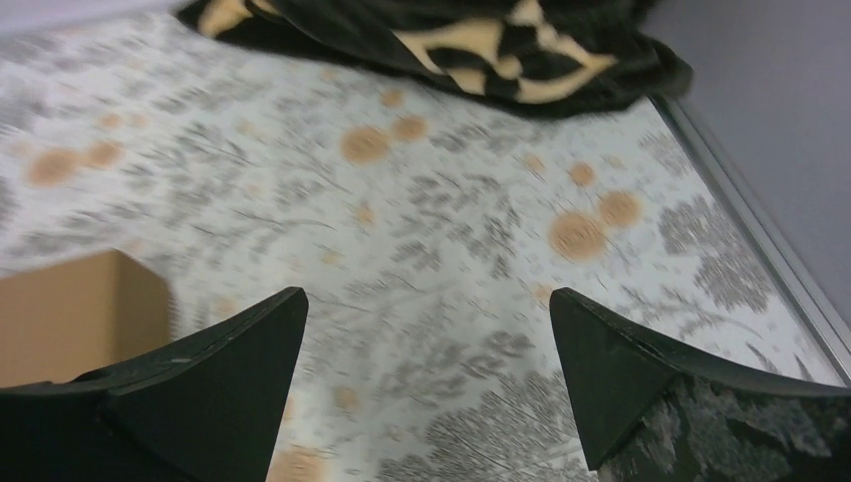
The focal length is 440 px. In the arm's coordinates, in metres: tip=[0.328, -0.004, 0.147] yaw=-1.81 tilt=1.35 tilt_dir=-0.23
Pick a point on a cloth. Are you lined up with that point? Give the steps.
Cloth: pixel (273, 171)
Going straight down, the gripper lands at: (441, 377)
Error right in the image ≈ -0.133 m
Error up in the image ≈ 0.162 m
Image right, in the arm's axes = (cos(yaw), sin(yaw)) = (cos(-1.81), sin(-1.81)) = (-0.237, -0.972)
Image up, in the arm's axes = (-sin(yaw), cos(yaw)) = (0.972, -0.237)
Move = error right × image right + error up × image up = -0.133 × (-0.237, -0.972) + 0.162 × (0.972, -0.237) = (0.189, 0.091) m
Target = tip + move = (0.328, -0.004) + (0.189, 0.091) = (0.517, 0.087) m
Distance to move = √(0.189² + 0.091²) = 0.210 m
Lined up (within 0.02 m)? 0.210 ≥ 0.02, so no
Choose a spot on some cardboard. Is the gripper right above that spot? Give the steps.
Cardboard: pixel (83, 306)
Going straight down, the gripper lands at: (441, 377)
Error right in the image ≈ -0.198 m
Error up in the image ≈ 0.029 m
Image right, in the arm's axes = (cos(yaw), sin(yaw)) = (cos(-1.81), sin(-1.81)) = (-0.237, -0.972)
Image up, in the arm's axes = (-sin(yaw), cos(yaw)) = (0.972, -0.237)
Move = error right × image right + error up × image up = -0.198 × (-0.237, -0.972) + 0.029 × (0.972, -0.237) = (0.075, 0.186) m
Target = tip + move = (0.328, -0.004) + (0.075, 0.186) = (0.403, 0.182) m
Distance to move = √(0.075² + 0.186²) = 0.201 m
Lined up (within 0.02 m)? 0.201 ≥ 0.02, so no
